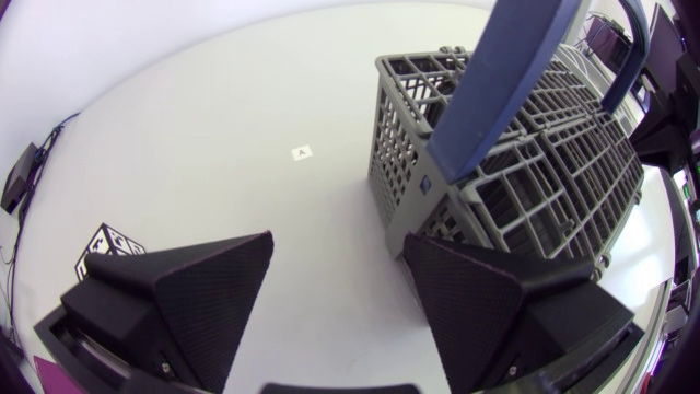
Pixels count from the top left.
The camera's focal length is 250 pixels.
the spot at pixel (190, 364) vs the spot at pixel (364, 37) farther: The spot at pixel (364, 37)
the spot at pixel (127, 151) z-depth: 0.249 m
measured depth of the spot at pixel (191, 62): 0.354 m
